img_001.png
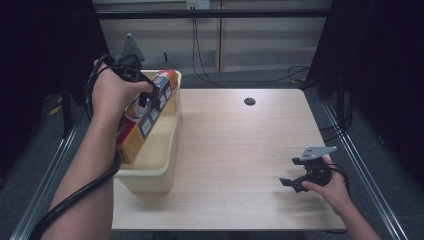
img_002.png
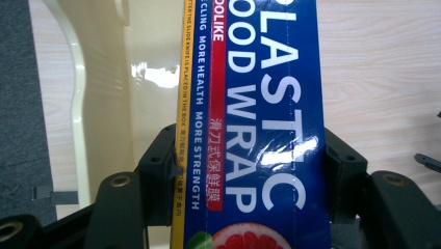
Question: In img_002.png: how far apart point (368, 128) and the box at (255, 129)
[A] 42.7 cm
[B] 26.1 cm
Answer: A

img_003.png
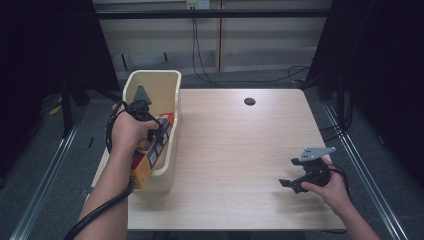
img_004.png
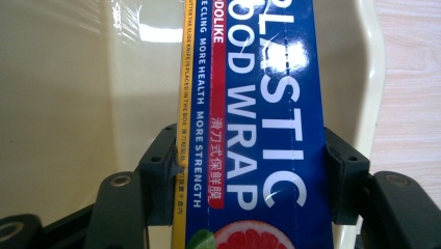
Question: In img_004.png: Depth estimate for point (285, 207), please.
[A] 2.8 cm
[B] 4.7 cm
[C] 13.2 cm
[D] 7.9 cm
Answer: D

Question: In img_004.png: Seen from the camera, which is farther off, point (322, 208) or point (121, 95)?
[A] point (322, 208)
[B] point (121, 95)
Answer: B

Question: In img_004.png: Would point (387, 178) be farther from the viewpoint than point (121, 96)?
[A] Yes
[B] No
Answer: B

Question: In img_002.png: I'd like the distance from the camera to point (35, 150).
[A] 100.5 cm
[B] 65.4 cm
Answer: A

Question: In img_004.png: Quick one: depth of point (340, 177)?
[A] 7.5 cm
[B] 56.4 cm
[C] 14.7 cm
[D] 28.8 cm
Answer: A

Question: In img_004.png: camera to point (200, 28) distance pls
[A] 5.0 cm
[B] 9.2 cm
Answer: B

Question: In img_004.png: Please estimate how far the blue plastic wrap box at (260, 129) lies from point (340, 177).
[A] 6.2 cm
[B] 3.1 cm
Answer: B

